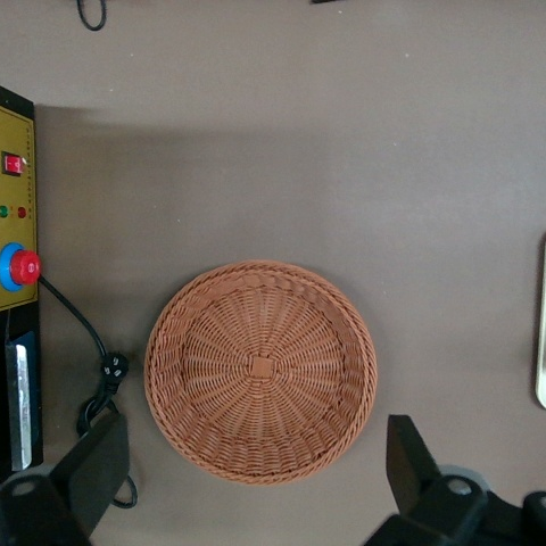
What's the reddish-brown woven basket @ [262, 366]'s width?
29.0cm.

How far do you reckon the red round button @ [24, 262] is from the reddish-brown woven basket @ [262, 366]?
31.5cm.

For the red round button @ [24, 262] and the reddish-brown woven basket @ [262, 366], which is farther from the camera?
The reddish-brown woven basket.

